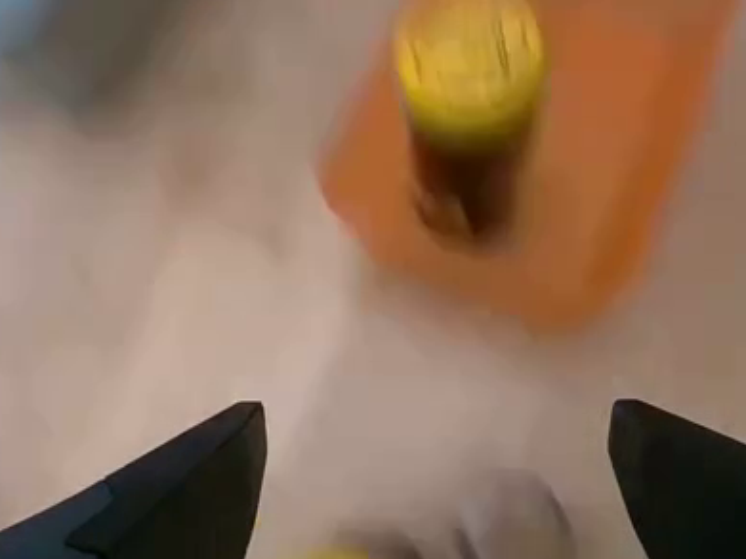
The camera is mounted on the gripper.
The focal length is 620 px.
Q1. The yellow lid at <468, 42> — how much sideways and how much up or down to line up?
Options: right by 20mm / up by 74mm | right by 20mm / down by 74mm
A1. right by 20mm / up by 74mm

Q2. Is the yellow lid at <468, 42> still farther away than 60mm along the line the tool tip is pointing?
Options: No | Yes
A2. Yes

